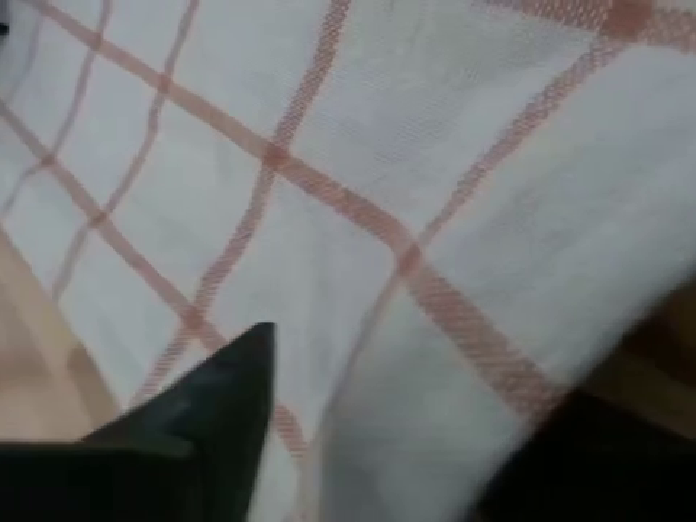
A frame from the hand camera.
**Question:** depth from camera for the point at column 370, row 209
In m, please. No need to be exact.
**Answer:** I'd estimate 0.12 metres.

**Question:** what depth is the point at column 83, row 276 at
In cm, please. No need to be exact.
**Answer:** I'd estimate 18 centimetres.

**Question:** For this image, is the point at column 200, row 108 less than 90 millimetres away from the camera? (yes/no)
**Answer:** No.

